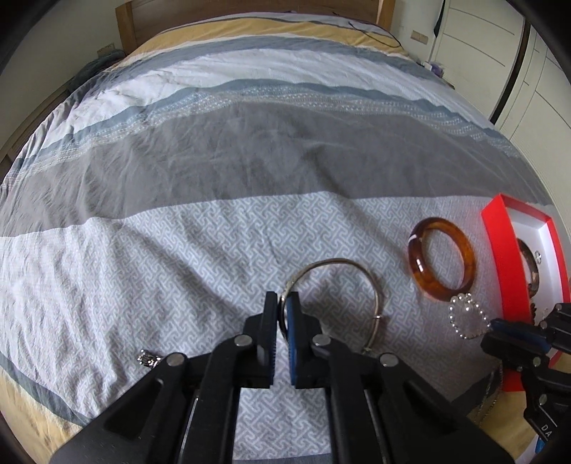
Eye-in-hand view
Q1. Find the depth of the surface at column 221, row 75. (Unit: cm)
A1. Close to 30.8 centimetres.

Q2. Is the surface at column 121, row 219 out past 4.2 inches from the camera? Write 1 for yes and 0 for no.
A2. 1

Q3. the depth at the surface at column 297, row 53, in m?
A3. Somewhere near 0.420 metres.

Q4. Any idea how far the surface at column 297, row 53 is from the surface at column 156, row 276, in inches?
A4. Around 23.8 inches.

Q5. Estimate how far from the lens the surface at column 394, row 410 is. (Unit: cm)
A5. The surface at column 394, row 410 sits about 4.3 centimetres away.

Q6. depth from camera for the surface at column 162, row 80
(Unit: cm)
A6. It's 33.3 centimetres away.

